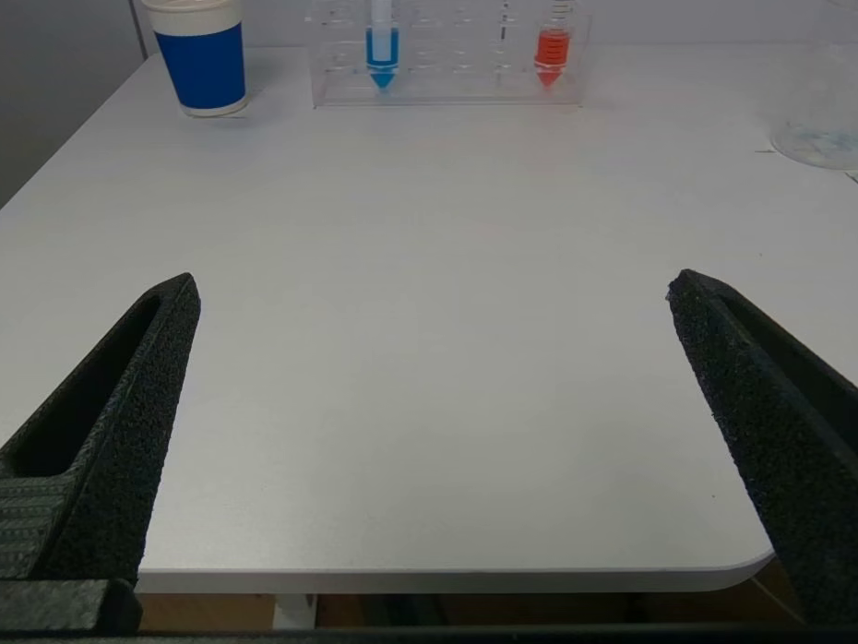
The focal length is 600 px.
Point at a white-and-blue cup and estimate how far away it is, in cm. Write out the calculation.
Location: (193, 10)
Edges: (161, 51), (242, 47)
Size in pixels = √((242 − 161)² + (51 − 47)²) = 81 px
Real size ≈ 6.4 cm
Distance = focal length × real size / size in pixels = 600 × 6.4 / 81 = 47.4 cm
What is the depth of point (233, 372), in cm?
28.5
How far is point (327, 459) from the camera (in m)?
0.246
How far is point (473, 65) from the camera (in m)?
0.524
